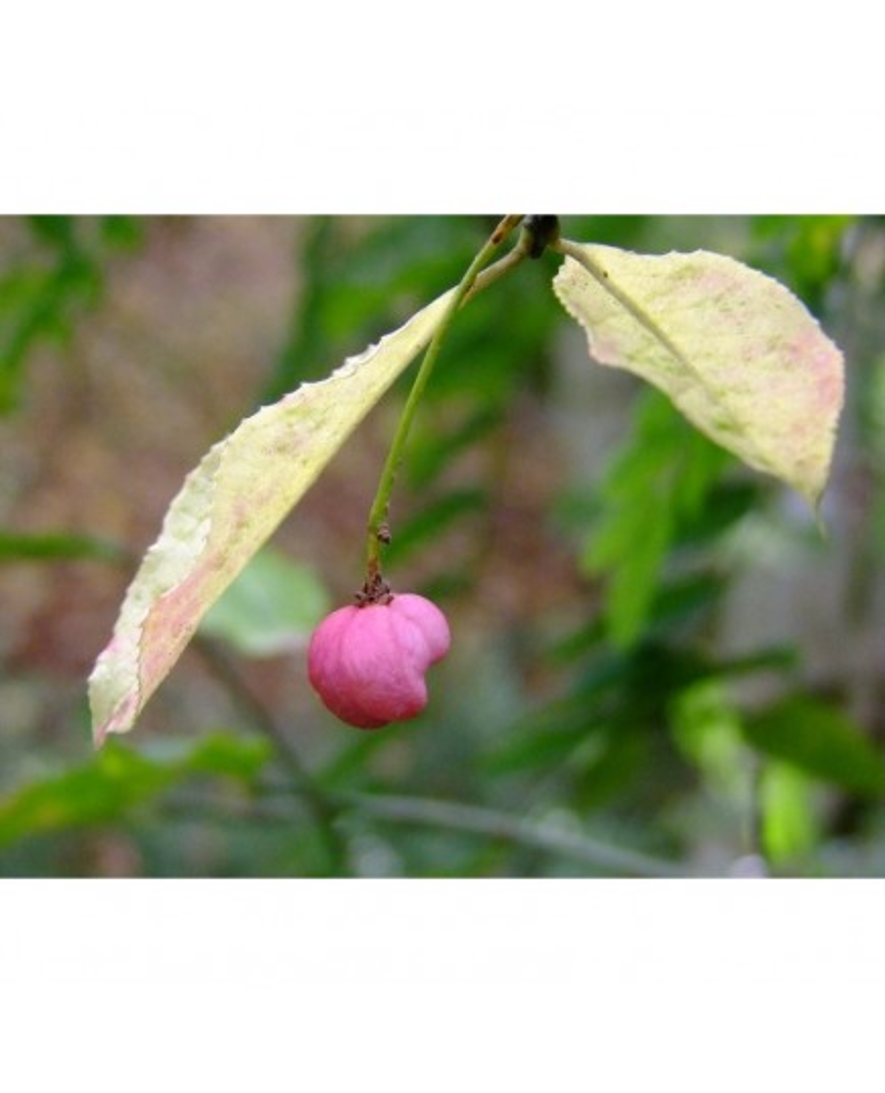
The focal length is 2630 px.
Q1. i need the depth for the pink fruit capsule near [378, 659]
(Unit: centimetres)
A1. 22.2

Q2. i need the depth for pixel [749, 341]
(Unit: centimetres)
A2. 21.8

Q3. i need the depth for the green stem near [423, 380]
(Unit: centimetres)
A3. 21.9

